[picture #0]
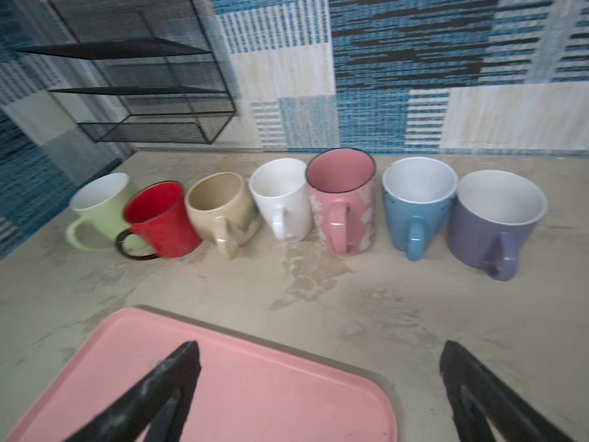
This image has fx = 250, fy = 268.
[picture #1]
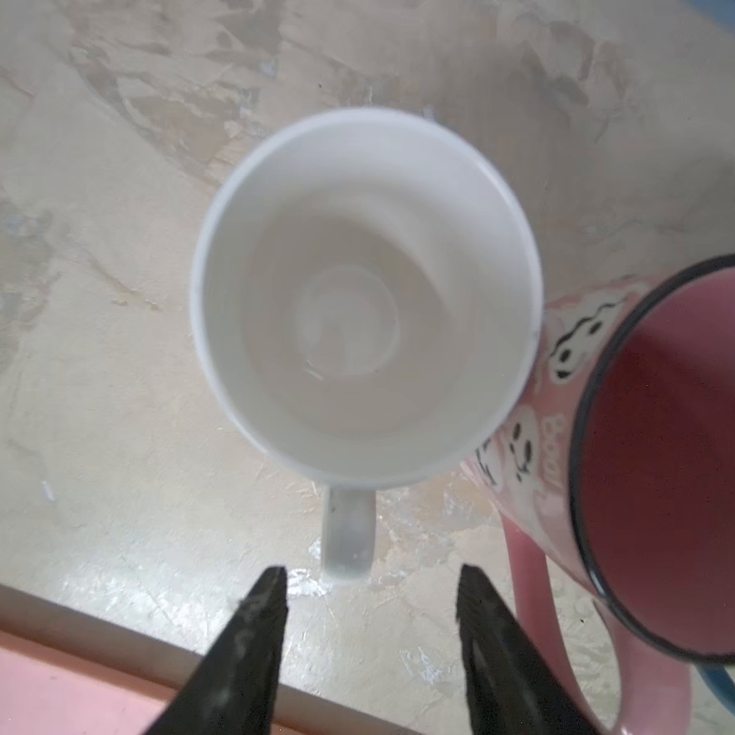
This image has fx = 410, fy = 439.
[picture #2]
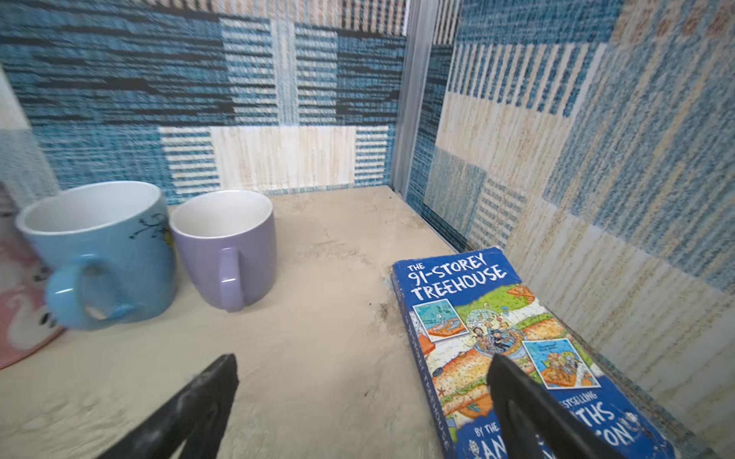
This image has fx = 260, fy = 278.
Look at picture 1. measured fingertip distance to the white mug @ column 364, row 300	124 mm
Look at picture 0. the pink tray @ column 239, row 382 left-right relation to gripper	left
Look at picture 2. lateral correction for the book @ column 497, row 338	right
